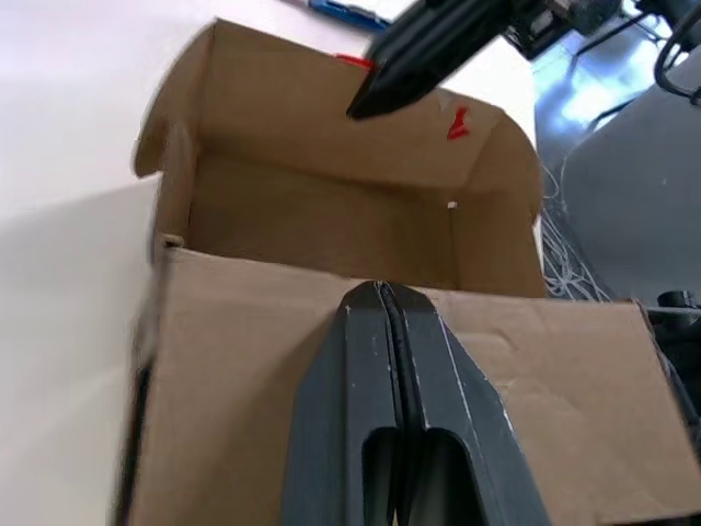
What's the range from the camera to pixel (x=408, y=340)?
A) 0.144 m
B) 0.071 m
B

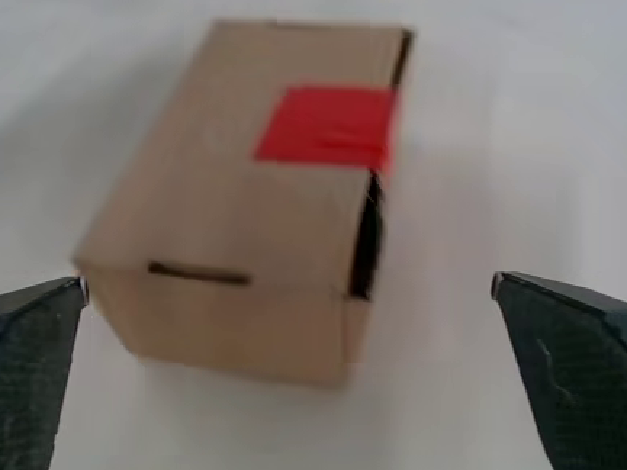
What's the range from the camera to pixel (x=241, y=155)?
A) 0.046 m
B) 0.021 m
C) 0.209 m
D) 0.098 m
C

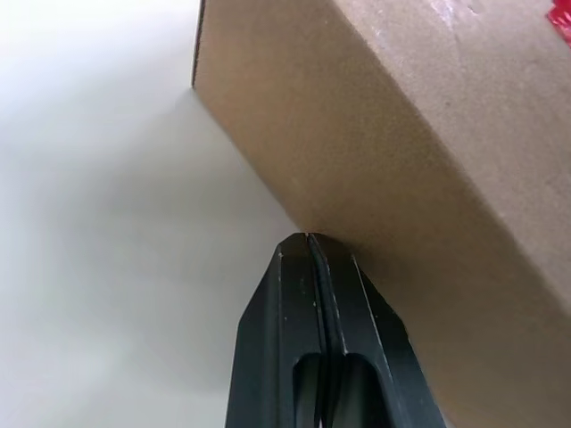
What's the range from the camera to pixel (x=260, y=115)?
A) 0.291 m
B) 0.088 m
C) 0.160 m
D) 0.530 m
B

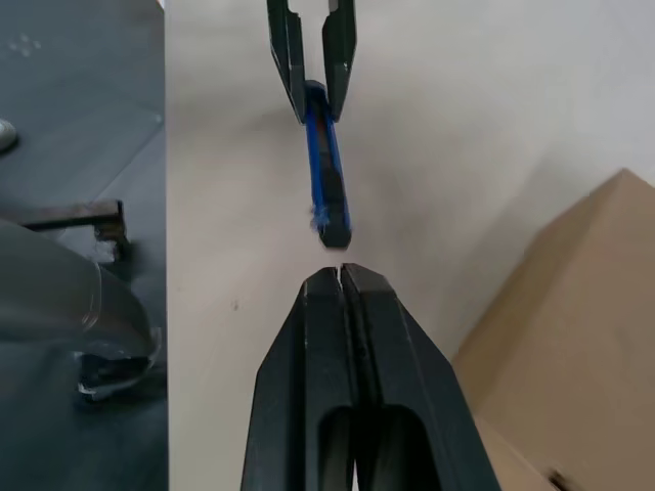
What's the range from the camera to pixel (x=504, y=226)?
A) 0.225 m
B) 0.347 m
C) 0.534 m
A

